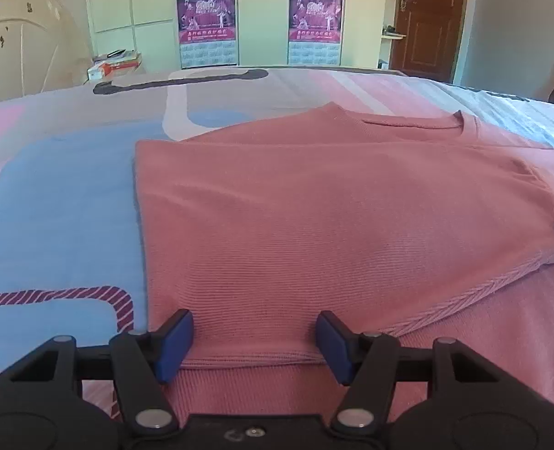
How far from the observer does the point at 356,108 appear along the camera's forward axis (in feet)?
1.19

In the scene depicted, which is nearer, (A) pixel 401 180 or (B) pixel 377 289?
(B) pixel 377 289

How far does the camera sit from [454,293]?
0.513 ft

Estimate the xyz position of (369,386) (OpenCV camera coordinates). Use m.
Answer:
(0.023, 0.038, 0.073)

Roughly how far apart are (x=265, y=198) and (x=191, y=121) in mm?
151

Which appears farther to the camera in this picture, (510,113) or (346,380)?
(510,113)

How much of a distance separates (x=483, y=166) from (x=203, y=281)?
0.878ft

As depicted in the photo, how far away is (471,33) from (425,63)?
65.6 centimetres

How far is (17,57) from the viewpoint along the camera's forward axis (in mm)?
887

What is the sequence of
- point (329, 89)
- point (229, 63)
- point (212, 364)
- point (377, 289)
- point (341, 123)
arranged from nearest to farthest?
point (212, 364) < point (377, 289) < point (341, 123) < point (329, 89) < point (229, 63)

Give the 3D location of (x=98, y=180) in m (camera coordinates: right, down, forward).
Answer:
(-0.133, -0.034, 0.230)

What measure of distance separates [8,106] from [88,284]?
1.415ft

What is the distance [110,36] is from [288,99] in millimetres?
2149

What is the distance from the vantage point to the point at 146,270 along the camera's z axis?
0.16 m

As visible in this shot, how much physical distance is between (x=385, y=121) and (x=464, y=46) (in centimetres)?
350.3

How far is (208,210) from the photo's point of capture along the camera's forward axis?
20.0cm

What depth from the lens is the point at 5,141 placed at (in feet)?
0.94

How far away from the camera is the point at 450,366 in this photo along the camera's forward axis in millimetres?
78

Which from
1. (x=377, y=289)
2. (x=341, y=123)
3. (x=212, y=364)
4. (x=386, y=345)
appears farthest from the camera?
(x=341, y=123)

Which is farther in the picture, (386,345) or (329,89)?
(329,89)

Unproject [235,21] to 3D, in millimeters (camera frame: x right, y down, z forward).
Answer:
(-256, -1371, 1989)

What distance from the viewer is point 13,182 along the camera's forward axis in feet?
0.74

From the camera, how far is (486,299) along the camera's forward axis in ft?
0.52
